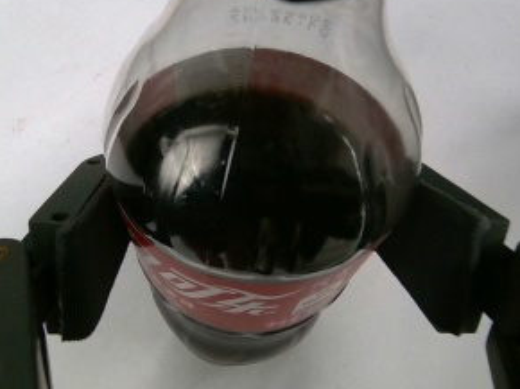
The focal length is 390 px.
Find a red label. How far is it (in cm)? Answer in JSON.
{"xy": [235, 303], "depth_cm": 8.1}
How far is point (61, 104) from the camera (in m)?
0.243
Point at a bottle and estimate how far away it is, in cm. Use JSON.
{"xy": [264, 135], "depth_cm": 7.0}
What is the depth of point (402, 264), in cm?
9.6
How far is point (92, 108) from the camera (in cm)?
24.3
